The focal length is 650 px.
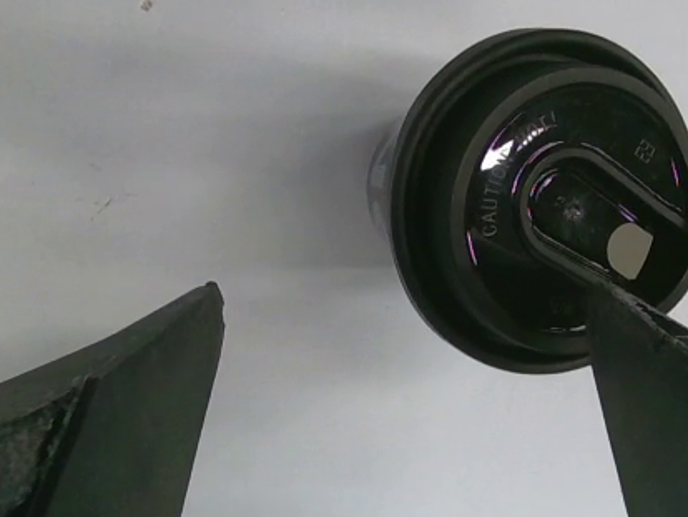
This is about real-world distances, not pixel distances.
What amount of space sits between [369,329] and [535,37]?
0.451 feet

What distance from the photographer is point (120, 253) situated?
238 millimetres

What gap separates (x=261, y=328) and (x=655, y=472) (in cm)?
16.7

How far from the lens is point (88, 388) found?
3.71 inches

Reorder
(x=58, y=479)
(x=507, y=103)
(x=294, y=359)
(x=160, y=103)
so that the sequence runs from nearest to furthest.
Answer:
(x=58, y=479), (x=507, y=103), (x=160, y=103), (x=294, y=359)

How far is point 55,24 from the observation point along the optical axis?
0.22 m

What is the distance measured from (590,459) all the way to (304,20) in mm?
223

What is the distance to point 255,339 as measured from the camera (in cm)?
25.1

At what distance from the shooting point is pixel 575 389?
0.917 ft

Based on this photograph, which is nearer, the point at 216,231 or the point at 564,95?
the point at 564,95

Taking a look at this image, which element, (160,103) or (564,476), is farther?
(564,476)

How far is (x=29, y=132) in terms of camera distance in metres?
0.23

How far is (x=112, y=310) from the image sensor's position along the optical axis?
0.24m

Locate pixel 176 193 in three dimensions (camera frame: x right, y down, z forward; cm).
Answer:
(-5.9, -2.3, 23.8)

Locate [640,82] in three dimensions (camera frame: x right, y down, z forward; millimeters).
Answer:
(72, -43, 149)

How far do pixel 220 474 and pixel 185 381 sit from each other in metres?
0.14

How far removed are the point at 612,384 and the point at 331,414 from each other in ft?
0.49

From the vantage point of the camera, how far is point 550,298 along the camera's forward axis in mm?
156

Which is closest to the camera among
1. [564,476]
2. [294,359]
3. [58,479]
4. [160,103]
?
[58,479]

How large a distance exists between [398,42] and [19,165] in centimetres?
14.0

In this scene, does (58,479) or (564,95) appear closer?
(58,479)

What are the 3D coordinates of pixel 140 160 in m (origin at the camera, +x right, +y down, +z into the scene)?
(-0.071, -0.035, 0.234)

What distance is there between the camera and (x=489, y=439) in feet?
0.90
